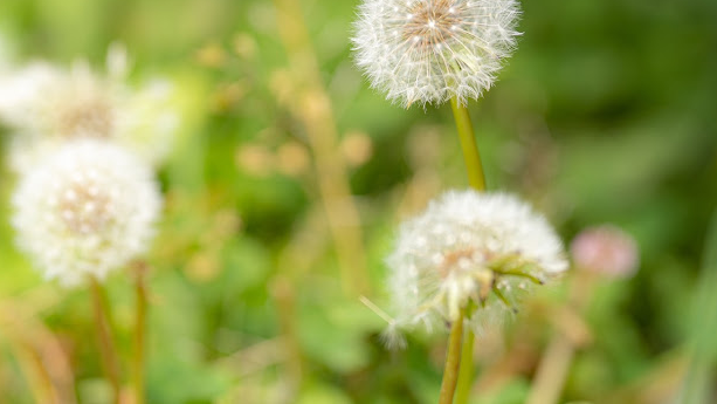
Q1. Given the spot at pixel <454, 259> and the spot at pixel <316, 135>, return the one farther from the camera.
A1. spot at pixel <316, 135>

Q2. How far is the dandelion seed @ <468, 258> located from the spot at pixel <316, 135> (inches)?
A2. 6.1

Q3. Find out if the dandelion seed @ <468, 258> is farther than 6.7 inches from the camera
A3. yes

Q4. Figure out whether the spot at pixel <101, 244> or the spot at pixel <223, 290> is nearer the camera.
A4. spot at pixel <101, 244>

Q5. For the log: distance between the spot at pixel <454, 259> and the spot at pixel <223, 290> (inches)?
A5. 5.7

